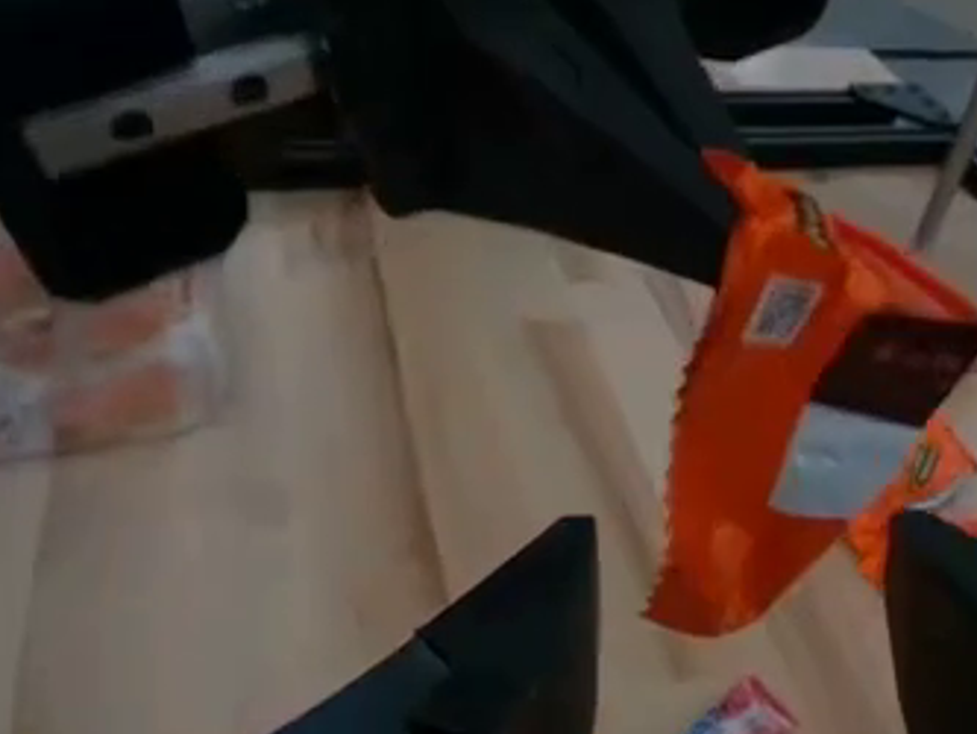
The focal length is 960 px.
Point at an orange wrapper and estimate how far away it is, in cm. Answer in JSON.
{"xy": [840, 344], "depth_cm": 11.6}
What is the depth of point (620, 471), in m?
0.406
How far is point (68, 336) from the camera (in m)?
0.406
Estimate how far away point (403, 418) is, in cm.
41.2
